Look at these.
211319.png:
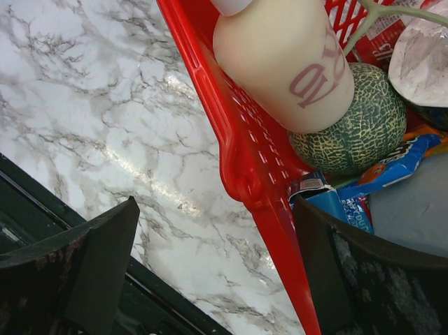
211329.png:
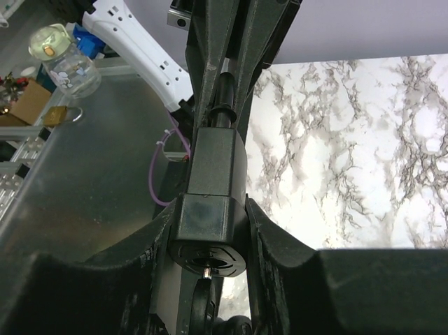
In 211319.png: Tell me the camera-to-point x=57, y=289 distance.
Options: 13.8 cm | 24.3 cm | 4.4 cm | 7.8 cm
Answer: 7.8 cm
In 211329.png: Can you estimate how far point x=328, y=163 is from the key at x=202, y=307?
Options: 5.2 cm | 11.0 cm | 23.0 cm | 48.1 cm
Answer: 48.1 cm
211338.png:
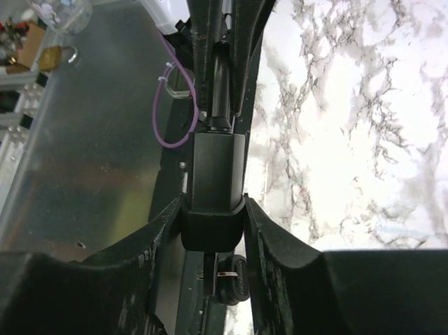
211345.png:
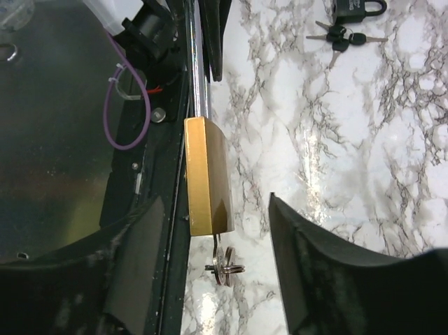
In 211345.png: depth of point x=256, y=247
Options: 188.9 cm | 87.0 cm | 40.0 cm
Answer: 40.0 cm
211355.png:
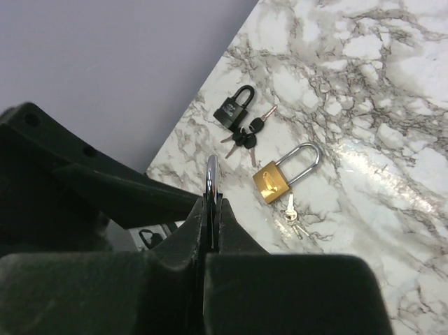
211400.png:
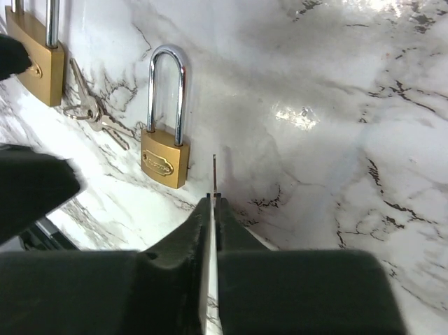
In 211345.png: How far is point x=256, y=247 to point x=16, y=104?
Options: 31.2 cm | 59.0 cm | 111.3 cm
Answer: 59.0 cm
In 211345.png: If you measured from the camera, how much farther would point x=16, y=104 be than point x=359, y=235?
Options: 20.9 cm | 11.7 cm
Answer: 20.9 cm
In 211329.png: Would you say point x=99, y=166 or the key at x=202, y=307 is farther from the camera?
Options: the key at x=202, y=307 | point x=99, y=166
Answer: point x=99, y=166
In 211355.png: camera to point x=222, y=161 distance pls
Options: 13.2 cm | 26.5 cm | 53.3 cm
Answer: 53.3 cm
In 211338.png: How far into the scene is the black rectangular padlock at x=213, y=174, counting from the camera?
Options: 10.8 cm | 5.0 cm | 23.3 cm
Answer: 10.8 cm
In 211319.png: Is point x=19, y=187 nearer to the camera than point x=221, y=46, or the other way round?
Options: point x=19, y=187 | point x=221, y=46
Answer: point x=221, y=46
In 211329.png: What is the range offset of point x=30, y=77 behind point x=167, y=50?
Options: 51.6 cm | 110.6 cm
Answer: 110.6 cm
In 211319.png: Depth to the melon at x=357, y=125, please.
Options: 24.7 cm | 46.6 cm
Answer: 24.7 cm
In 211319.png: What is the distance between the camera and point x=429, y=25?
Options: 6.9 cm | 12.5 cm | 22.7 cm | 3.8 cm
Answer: 22.7 cm
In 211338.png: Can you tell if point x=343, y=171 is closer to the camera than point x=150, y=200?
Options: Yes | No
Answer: Yes
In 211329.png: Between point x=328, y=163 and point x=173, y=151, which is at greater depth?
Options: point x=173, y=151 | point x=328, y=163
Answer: point x=173, y=151
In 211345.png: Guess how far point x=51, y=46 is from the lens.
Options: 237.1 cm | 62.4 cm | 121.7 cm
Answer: 62.4 cm
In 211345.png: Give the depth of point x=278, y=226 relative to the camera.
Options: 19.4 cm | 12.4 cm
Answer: 12.4 cm
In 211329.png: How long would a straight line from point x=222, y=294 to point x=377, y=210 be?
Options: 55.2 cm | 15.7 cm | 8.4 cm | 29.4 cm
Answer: 29.4 cm
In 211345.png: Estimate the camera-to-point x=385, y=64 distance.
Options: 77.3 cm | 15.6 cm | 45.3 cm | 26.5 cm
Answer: 45.3 cm
